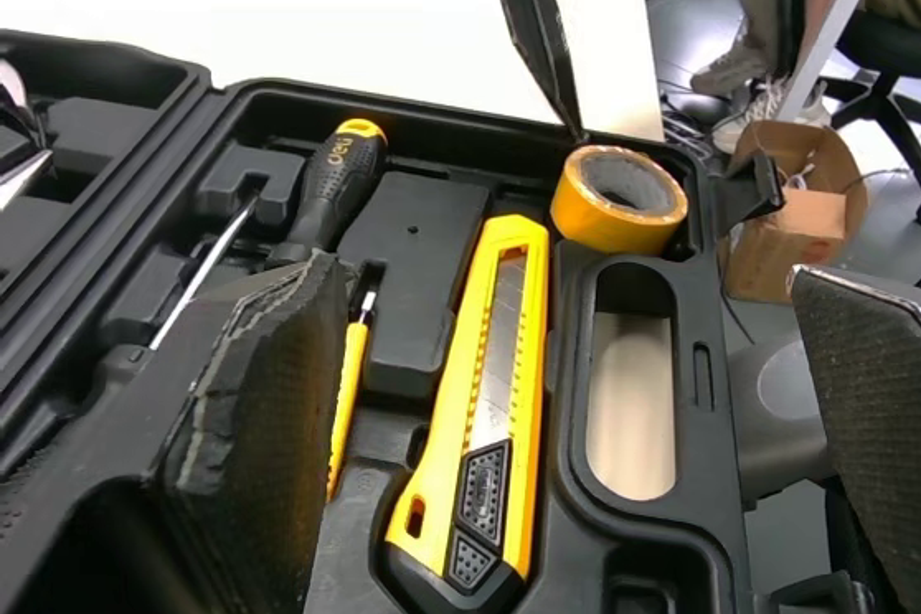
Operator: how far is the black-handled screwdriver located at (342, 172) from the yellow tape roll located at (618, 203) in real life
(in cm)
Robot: Around 10.0 cm, point to point.
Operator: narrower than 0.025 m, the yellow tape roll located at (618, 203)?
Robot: Nope.
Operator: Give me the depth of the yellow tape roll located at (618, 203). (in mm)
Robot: The yellow tape roll located at (618, 203) sits about 238 mm away.
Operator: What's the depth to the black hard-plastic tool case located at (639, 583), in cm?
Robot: About 16.3 cm from the camera.
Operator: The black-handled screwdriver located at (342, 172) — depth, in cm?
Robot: Its depth is about 22.8 cm.
